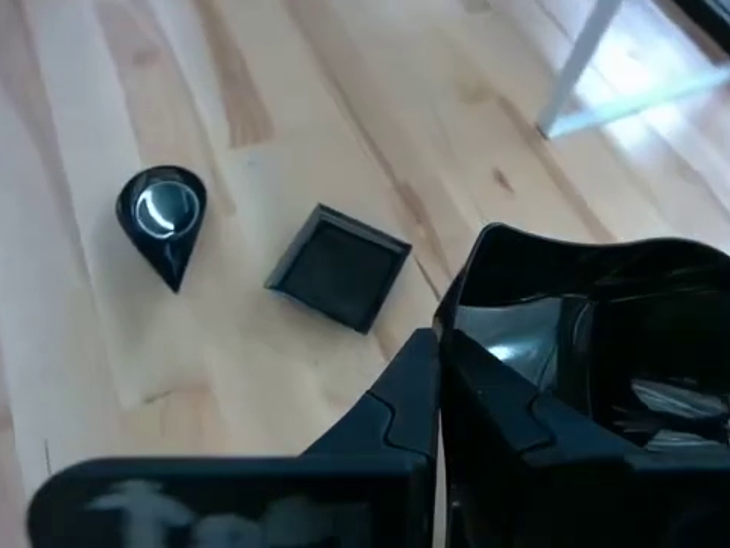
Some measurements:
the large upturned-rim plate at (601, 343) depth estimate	0.13 m
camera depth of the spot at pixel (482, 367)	0.08 m
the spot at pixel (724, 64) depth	0.41 m
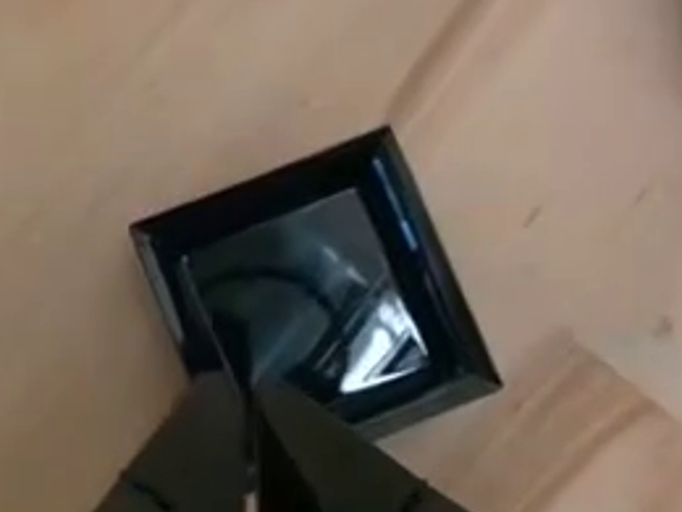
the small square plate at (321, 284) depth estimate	0.19 m
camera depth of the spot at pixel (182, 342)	0.18 m
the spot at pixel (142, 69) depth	0.20 m
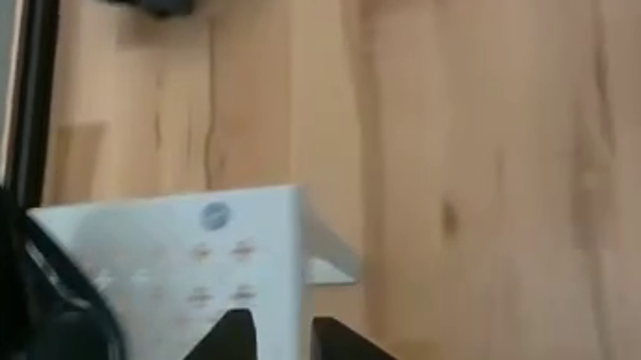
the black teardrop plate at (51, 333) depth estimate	0.19 m
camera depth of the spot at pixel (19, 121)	0.41 m
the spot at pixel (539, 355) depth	0.32 m
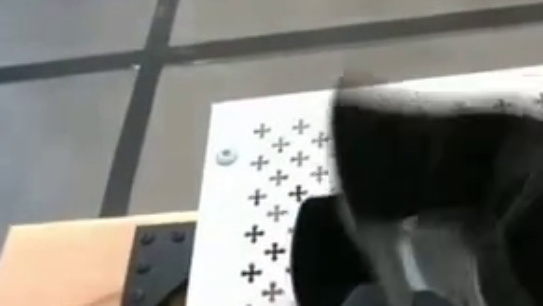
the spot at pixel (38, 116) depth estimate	1.83 m
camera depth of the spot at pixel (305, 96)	0.26 m
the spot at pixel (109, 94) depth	1.82 m
